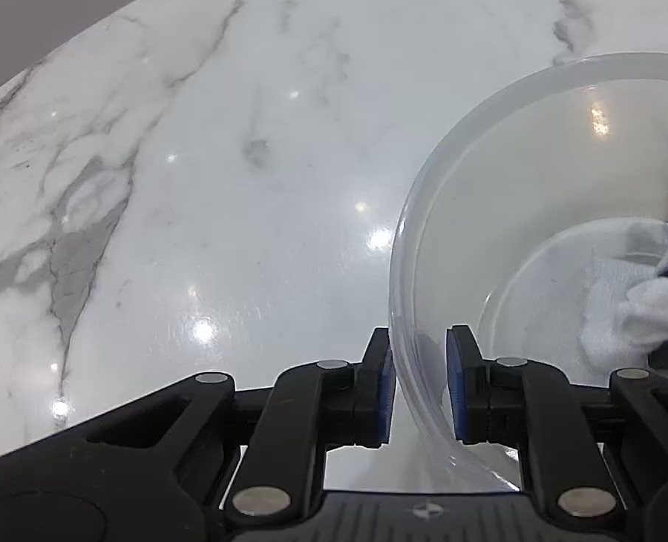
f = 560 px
the spot at x=323, y=5 camera range (millimetres) = 341
viewer distance to the spot at x=169, y=2 (millimetres) = 411
the spot at x=656, y=402 camera range (millimetres) = 76
estimated 3D distance, the spot at x=154, y=214 to the spot at x=651, y=176 (millimetres) = 236
the spot at x=224, y=331 camera distance (millimetres) = 233
the spot at x=323, y=5 ↔ the spot at x=169, y=2 distance (millimetres) = 157
greater camera distance (the spot at x=651, y=176, the spot at x=153, y=28) = spot at x=153, y=28
